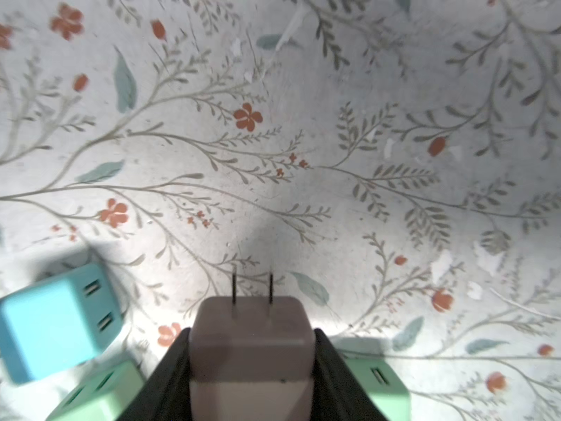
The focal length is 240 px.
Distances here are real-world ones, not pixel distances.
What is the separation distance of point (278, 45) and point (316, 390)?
0.467 ft

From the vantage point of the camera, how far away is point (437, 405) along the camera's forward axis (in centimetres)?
15.0

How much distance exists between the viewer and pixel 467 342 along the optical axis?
0.486ft

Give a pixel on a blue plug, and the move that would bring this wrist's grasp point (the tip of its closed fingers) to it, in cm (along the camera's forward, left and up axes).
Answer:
(52, 321), offset (0.3, 9.6, 0.2)

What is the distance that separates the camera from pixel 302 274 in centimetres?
13.6

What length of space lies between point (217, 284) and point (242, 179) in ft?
0.187

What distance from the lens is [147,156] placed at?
0.399 feet

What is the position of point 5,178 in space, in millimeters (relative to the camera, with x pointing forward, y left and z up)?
(115, 152, 17)

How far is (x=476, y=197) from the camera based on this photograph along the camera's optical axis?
14.1 cm

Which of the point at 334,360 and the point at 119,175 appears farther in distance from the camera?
the point at 119,175

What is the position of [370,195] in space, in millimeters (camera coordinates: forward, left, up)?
(135, -48, 8)

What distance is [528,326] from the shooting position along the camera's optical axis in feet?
0.493

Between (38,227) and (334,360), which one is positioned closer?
(334,360)

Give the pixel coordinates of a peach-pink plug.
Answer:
(250, 359)

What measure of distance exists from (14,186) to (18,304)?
6.3cm

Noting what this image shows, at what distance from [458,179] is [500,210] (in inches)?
1.13

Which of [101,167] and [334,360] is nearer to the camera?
[334,360]

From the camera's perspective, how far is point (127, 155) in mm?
121

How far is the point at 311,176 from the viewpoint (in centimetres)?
13.1
